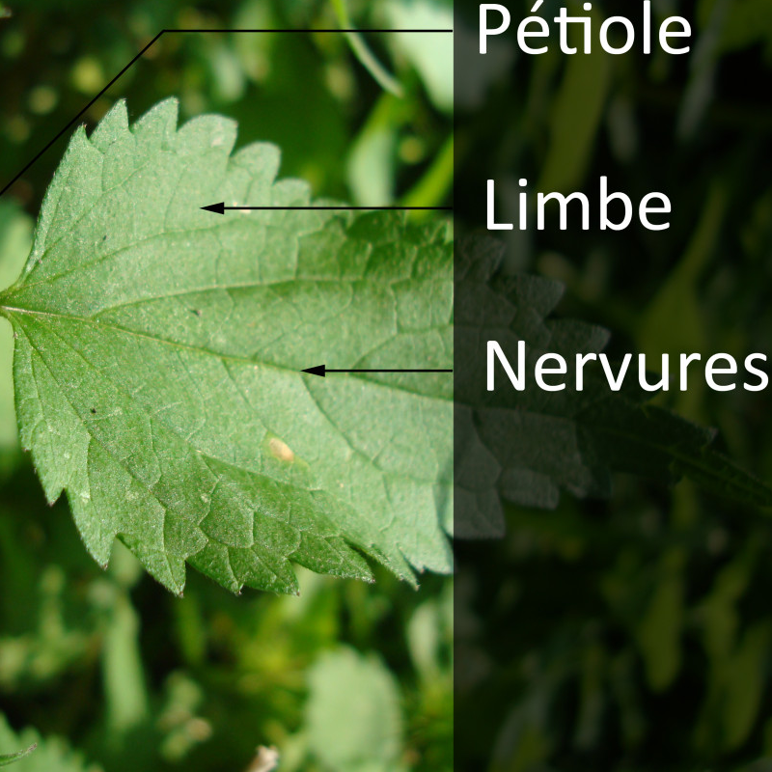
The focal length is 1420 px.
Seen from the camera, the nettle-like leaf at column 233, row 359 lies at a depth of 18 centimeters.
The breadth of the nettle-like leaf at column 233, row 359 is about 6 centimeters.
